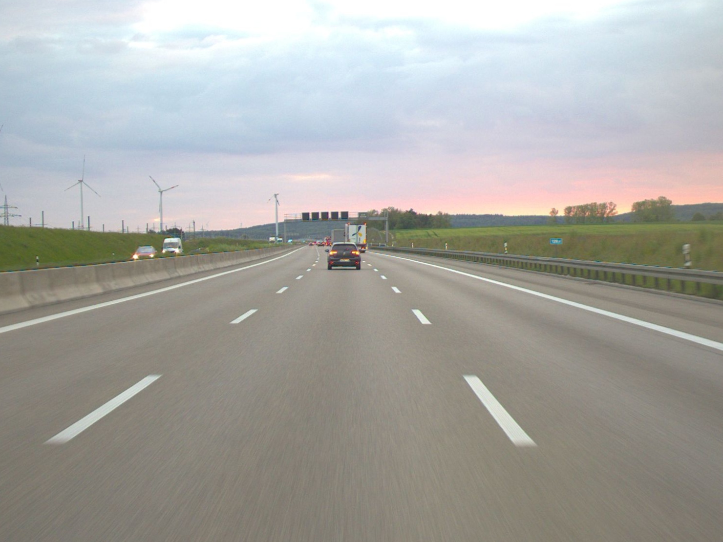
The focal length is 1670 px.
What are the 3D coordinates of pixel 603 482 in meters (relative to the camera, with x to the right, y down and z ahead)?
(1.51, 1.31, 10.43)

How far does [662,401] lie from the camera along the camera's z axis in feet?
51.3

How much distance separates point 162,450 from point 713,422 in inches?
187

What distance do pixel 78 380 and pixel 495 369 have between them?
15.6 feet

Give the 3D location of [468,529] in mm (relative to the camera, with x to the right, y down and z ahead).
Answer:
(560, 1342, 8758)

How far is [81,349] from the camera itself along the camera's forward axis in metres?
22.4

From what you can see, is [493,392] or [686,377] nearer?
[493,392]

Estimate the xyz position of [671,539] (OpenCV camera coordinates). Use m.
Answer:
(1.56, 1.34, 8.41)

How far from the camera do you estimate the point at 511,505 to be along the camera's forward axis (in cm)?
952

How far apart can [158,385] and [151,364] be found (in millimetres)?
2367

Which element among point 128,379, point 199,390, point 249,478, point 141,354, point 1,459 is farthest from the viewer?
point 141,354

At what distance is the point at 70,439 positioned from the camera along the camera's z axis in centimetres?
1257

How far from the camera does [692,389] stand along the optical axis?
16848mm

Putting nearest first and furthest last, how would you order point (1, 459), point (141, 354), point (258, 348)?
1. point (1, 459)
2. point (141, 354)
3. point (258, 348)

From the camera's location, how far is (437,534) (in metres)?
8.55

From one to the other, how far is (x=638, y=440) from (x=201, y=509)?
14.3ft

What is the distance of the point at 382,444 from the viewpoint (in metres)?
12.4

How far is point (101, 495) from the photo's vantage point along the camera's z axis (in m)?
9.87

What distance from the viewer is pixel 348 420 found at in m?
13.9

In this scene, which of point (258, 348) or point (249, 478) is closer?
point (249, 478)

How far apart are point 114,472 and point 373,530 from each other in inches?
103

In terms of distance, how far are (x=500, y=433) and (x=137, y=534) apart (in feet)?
16.4

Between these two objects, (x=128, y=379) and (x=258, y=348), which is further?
(x=258, y=348)
